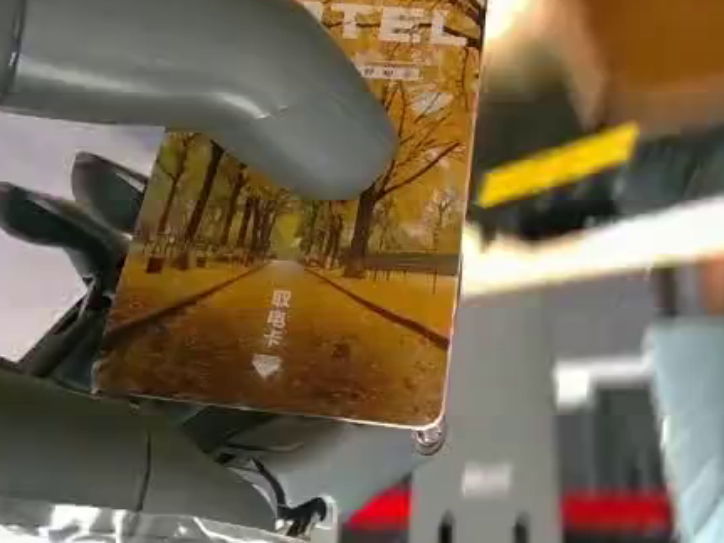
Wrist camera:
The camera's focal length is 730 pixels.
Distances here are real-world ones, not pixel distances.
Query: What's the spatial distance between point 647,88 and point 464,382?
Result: around 95.4cm
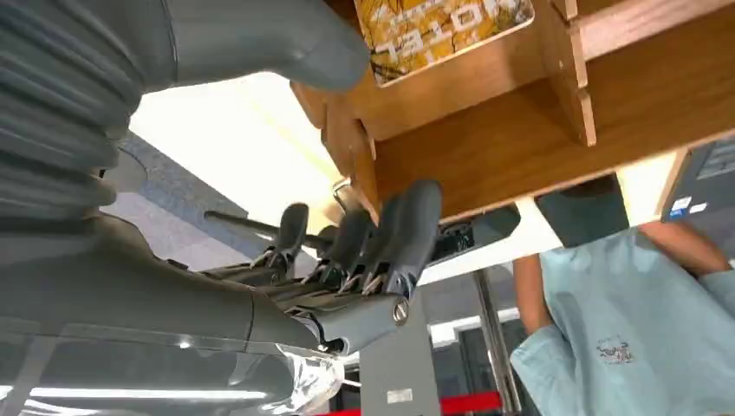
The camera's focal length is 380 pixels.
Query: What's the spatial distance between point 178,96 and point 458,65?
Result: around 20.6cm
